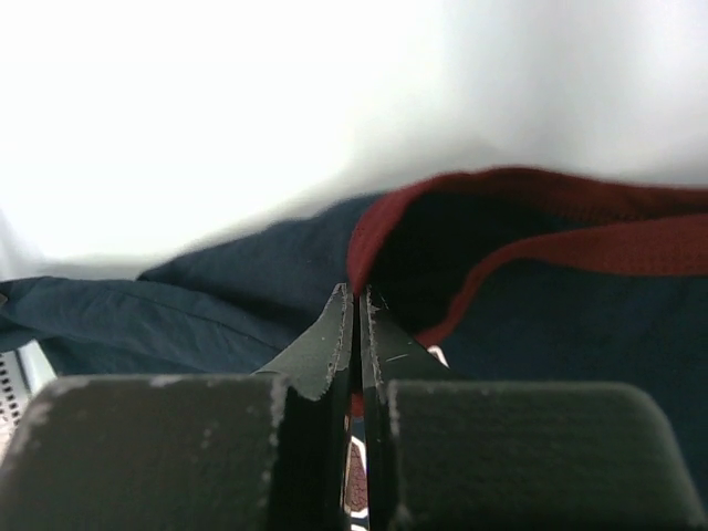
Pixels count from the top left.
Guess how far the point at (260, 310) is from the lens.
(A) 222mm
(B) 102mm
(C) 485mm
A
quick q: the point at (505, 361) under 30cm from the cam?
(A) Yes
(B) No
A
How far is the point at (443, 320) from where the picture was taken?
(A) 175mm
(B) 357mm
A
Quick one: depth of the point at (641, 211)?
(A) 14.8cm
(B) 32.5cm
A
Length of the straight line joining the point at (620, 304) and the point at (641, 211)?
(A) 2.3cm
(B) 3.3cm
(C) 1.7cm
B
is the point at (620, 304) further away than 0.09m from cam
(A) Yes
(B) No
A
